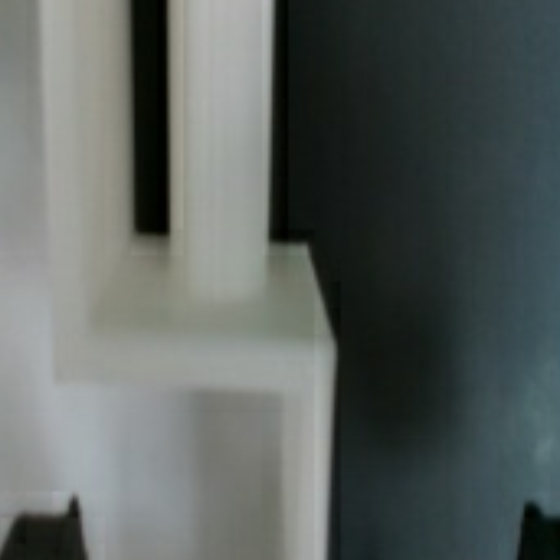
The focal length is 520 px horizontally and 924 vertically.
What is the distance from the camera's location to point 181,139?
0.242 ft

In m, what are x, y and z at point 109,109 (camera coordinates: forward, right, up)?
(0.075, -0.025, 0.014)

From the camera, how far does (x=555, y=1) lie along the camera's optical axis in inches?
3.57

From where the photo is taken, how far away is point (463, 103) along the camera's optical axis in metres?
0.092

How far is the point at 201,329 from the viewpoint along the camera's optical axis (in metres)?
0.068

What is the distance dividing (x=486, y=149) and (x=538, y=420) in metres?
0.033

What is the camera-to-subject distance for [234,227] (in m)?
0.074

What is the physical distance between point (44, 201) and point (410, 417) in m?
0.071

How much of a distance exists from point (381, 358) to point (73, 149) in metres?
0.060

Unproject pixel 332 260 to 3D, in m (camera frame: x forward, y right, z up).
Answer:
(0.095, 0.010, 0.002)

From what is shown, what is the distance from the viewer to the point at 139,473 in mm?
97

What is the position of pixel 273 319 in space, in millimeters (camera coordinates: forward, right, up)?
(71, -1, -3)

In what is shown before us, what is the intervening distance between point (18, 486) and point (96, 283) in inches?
1.62

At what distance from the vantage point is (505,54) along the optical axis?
0.091m

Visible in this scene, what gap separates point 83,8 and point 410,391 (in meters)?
0.069

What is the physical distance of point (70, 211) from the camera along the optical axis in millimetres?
62

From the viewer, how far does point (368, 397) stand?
100mm

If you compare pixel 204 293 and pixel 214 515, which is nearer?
pixel 204 293

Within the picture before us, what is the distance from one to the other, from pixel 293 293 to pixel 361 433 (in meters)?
0.031

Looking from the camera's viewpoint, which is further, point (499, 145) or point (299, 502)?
point (499, 145)

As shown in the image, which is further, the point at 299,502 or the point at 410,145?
the point at 410,145
